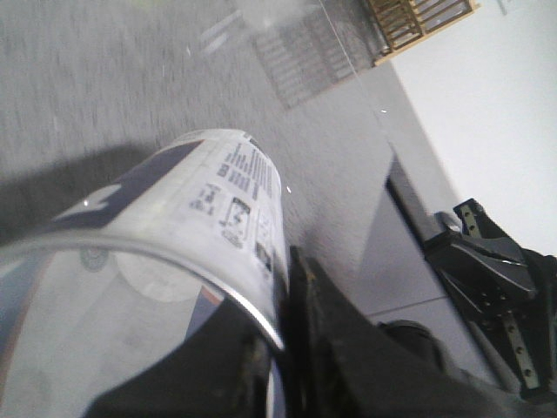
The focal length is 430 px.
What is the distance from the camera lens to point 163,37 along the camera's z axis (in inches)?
13.90

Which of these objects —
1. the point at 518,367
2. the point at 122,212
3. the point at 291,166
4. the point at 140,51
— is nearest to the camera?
the point at 122,212

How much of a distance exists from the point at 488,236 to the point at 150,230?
0.32 m

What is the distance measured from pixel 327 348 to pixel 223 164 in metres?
0.09

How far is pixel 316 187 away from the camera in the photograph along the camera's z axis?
0.52 meters

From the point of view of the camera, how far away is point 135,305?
17.2cm

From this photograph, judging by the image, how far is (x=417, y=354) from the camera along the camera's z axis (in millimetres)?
396

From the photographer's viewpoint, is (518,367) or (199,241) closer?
(199,241)

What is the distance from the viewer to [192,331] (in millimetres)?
169

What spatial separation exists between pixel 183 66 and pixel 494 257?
0.28 meters

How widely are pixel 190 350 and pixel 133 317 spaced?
0.343 ft

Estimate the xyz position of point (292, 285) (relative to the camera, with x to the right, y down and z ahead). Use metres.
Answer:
(0.004, 0.025, 0.113)

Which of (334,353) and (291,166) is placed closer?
(334,353)

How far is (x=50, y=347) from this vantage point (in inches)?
5.62

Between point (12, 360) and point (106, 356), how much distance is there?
0.03 metres

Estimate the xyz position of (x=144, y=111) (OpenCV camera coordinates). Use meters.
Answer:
(-0.096, -0.056, 0.304)

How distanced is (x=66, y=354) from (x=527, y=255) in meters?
0.29

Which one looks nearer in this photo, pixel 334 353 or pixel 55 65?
pixel 334 353

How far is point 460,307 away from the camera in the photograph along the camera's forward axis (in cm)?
30.9

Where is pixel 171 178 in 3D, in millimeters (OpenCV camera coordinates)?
(-30, -3, 119)

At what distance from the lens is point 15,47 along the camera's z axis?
0.23m

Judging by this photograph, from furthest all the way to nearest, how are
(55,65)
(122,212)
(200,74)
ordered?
(200,74)
(55,65)
(122,212)

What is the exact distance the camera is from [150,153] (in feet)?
0.97
